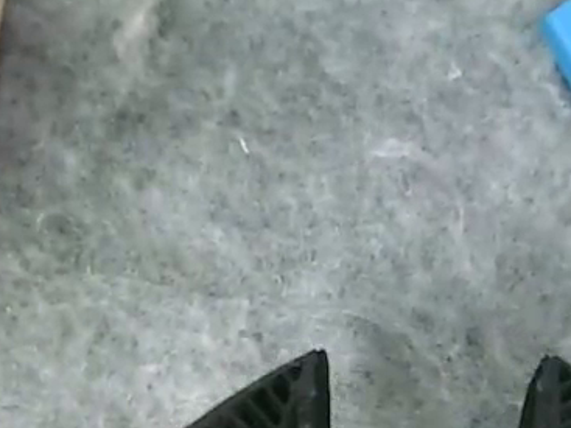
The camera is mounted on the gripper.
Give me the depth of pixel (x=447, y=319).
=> 13.7 cm
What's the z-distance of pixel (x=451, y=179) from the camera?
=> 13.6 cm
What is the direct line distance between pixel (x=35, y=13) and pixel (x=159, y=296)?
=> 5.8 cm
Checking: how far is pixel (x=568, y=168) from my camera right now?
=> 13.4 cm
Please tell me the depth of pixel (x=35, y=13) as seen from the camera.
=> 14.3 cm
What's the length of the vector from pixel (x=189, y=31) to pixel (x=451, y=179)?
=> 5.8 cm
